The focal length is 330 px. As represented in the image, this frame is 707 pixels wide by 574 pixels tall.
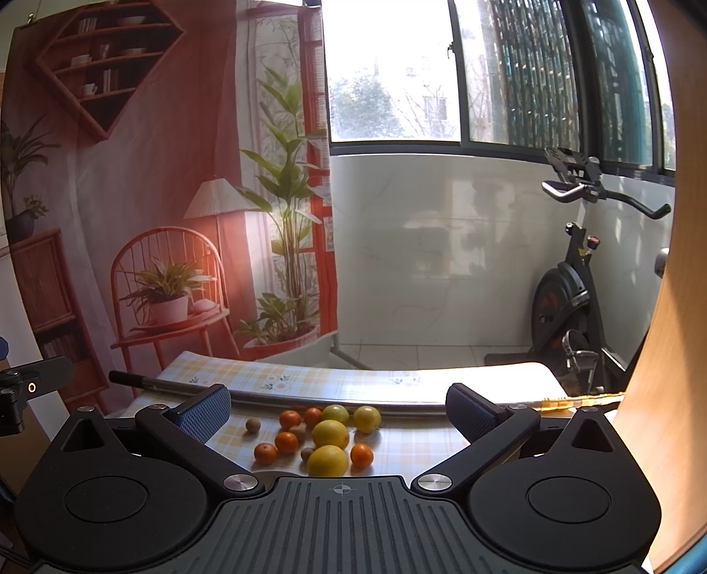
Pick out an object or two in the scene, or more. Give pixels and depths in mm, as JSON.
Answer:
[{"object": "checked tablecloth", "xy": [411, 437], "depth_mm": 520}]

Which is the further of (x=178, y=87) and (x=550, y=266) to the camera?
(x=550, y=266)

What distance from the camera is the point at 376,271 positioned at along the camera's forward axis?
1.59 metres

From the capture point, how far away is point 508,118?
1338 millimetres

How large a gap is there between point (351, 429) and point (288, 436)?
11.3 centimetres

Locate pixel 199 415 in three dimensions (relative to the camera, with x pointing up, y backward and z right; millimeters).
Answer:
(-37, -102, -48)

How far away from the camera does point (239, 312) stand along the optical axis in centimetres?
121.2

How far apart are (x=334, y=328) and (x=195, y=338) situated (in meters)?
0.64

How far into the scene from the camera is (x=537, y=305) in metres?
1.36

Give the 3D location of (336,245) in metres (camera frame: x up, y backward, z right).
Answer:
(0.302, -1.566, -0.019)

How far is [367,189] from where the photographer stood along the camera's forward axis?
1.45 meters

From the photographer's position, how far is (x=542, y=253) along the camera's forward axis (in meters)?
1.41

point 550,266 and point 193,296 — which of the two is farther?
point 550,266

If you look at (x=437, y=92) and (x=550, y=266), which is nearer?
(x=437, y=92)

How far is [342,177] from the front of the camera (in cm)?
144.3

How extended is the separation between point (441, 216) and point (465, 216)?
0.390ft

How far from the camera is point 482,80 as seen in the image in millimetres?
1263

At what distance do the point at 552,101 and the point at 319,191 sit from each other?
1.41 metres
